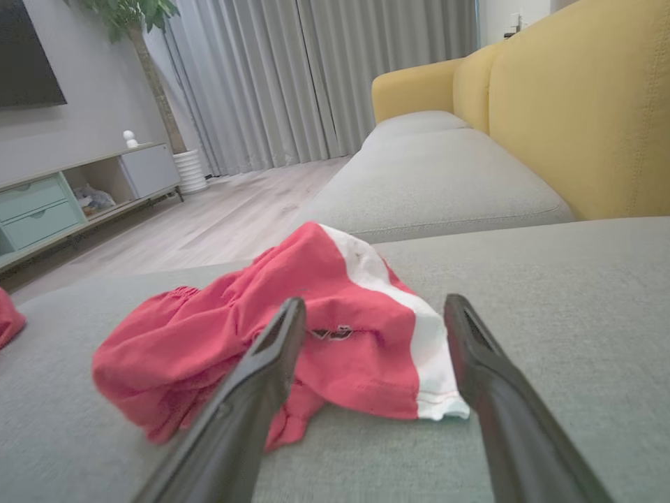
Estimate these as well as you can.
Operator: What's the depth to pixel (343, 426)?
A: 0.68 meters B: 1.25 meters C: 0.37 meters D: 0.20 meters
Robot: D
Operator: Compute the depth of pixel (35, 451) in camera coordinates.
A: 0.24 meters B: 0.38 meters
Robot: A
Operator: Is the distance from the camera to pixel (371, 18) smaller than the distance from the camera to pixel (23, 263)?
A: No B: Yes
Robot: A
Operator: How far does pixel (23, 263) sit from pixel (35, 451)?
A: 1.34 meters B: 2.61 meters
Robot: B
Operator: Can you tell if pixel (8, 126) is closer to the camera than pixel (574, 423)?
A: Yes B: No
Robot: B
